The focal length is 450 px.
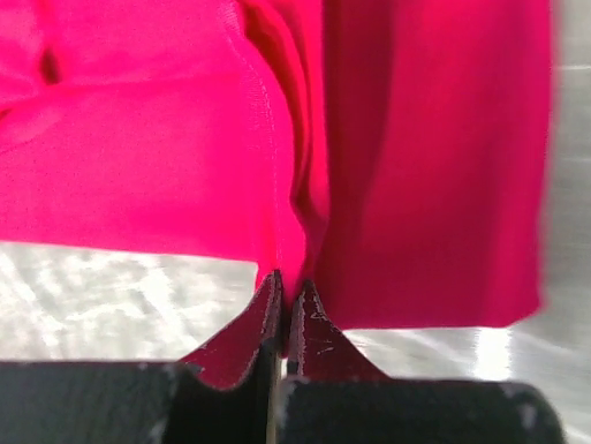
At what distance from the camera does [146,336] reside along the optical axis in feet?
0.996

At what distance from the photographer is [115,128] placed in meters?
0.288

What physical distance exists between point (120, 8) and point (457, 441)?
0.989 feet

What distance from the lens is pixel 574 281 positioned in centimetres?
16.6

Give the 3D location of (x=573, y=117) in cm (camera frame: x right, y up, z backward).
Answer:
(10.2, 3.8, -16.1)

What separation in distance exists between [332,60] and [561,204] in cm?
10.4

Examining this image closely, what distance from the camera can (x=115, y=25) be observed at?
273mm

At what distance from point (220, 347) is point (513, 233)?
13.2 cm

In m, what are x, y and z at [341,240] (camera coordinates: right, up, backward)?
(0.019, -0.008, -0.188)

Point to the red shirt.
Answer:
(417, 129)

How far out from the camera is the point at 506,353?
0.181 m

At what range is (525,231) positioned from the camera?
170 millimetres

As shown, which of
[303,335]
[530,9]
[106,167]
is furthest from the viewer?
[106,167]

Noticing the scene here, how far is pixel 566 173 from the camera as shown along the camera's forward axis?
164 mm

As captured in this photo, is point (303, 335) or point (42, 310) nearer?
point (303, 335)

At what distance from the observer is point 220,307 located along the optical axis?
26.5 cm

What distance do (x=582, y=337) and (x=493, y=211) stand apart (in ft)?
0.191

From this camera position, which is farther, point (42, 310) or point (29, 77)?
point (42, 310)
